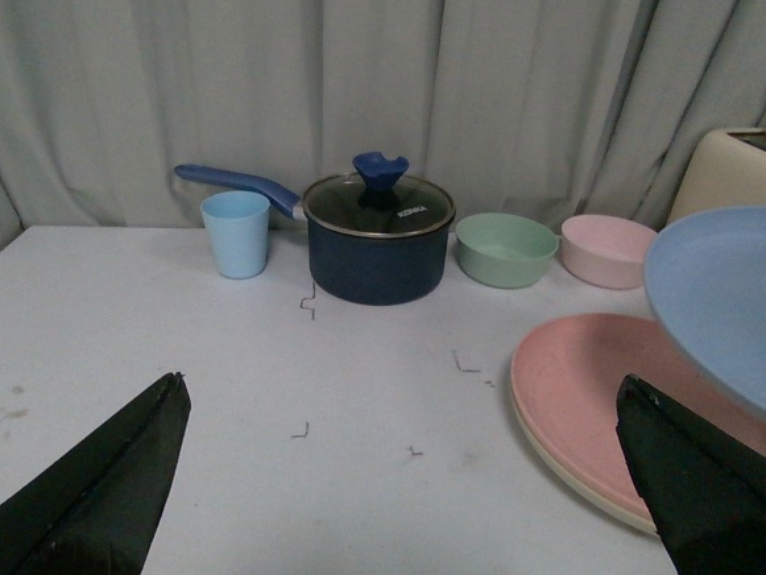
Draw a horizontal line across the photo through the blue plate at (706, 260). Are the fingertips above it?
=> no
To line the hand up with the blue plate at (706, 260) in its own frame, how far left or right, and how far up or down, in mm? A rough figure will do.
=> right by 274 millimeters / down by 129 millimeters
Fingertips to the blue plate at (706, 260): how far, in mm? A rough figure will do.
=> around 411 millimeters
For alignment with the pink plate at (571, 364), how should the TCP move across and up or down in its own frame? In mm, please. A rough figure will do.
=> right by 196 millimeters / down by 241 millimeters
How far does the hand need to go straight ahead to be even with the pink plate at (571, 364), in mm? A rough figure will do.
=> around 286 millimeters
